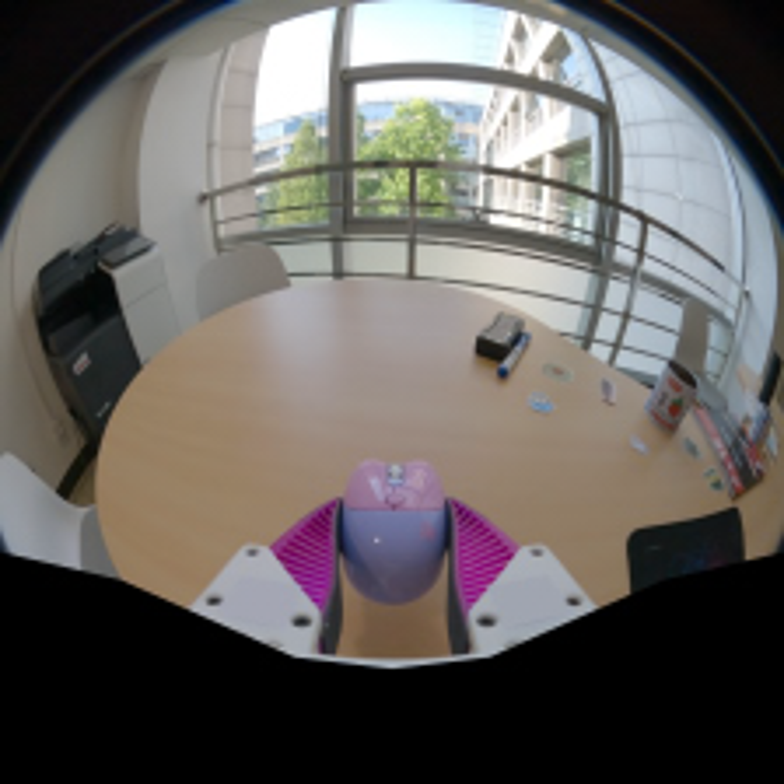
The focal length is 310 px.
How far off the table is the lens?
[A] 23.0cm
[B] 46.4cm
A

